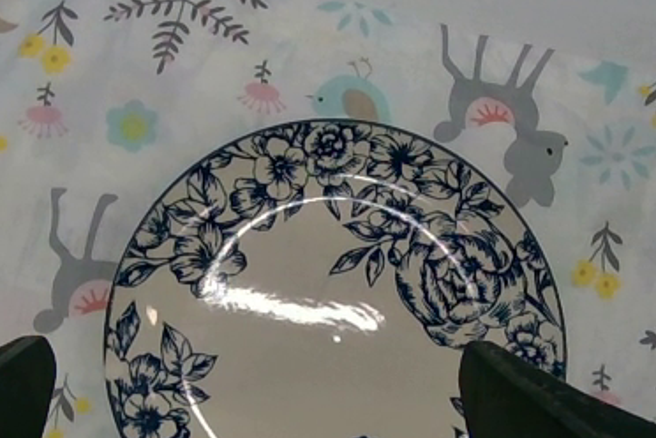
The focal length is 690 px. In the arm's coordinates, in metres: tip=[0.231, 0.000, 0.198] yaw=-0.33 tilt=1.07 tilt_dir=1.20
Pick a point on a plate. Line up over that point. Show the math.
Plate: at (334, 352)
Spot straight below the gripper: (241, 381)
Offset right in the image ≈ 0.044 m
Offset up in the image ≈ 0.014 m
Image right, in the arm's axes = (cos(yaw), sin(yaw)) = (cos(-0.33), sin(-0.33)) = (0.946, -0.324)
Image up, in the arm's axes = (-sin(yaw), cos(yaw)) = (0.324, 0.946)
Move = offset right · image right + offset up · image up = 0.044 · (0.946, -0.324) + 0.014 · (0.324, 0.946) = (0.046, -0.001) m
New position = tip + move = (0.231, 0.000) + (0.046, -0.001) = (0.277, -0.001) m
Distance to move = √(0.046² + (-0.001)²) = 0.046 m
Lined up before moving (within 0.02 m)? 0.046 ≥ 0.02, so no
